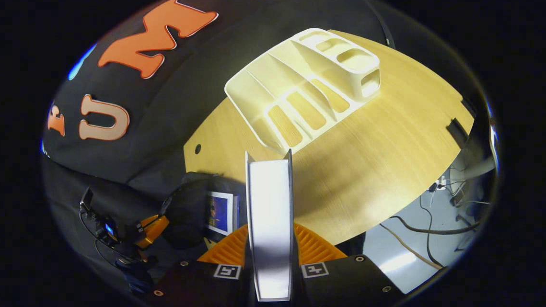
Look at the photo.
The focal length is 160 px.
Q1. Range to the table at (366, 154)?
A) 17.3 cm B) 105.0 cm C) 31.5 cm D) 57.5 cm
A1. C

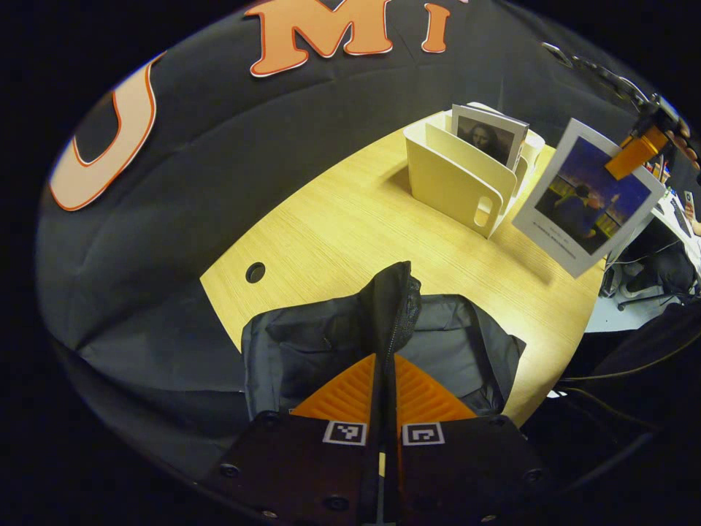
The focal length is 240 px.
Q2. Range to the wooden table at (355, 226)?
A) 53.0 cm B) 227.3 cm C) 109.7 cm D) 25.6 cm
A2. A

